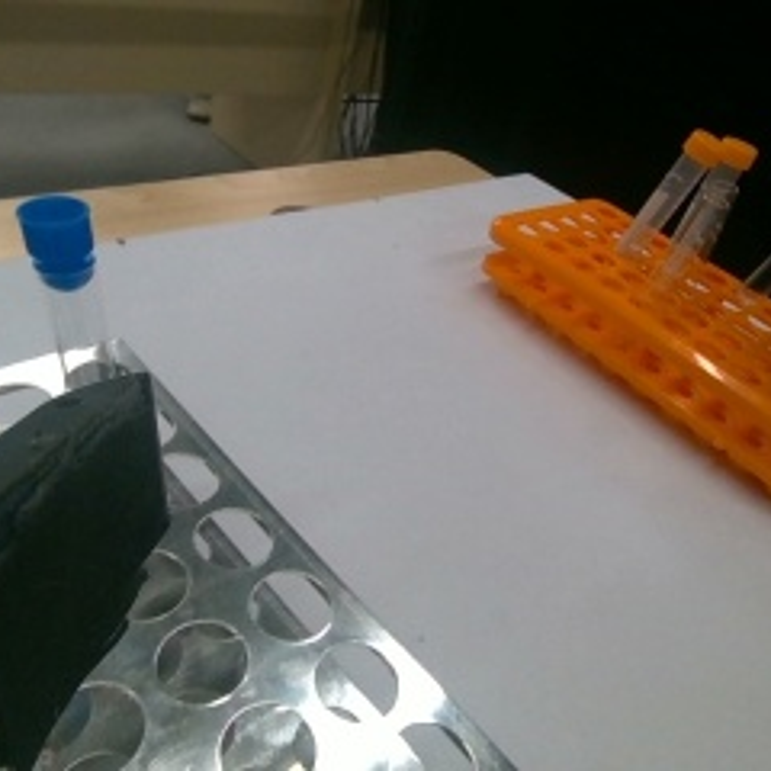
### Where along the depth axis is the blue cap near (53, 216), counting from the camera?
about 16.5 centimetres

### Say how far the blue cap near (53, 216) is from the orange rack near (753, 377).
about 32.7 centimetres

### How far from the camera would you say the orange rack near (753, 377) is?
about 36.2 centimetres

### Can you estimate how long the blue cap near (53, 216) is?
about 2.3 centimetres

